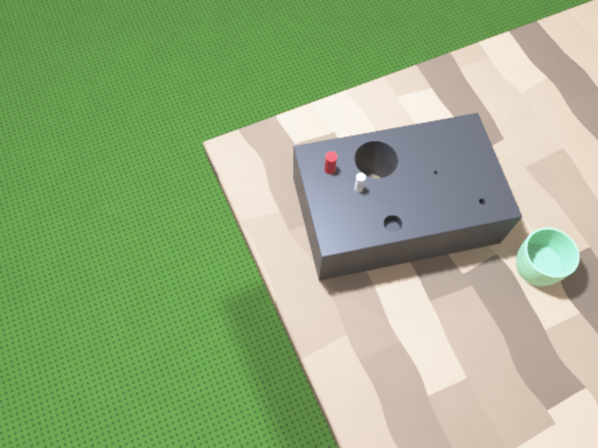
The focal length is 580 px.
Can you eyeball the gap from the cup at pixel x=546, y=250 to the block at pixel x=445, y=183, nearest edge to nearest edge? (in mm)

17

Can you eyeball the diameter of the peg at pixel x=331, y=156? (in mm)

12

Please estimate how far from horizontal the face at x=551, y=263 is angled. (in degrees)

0

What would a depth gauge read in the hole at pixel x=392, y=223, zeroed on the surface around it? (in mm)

13

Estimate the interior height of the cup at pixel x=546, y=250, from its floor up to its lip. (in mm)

32

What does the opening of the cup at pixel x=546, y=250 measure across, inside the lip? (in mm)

51

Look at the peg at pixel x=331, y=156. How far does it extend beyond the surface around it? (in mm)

26

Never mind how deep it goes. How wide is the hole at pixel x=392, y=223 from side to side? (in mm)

19

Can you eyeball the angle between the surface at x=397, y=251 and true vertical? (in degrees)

0

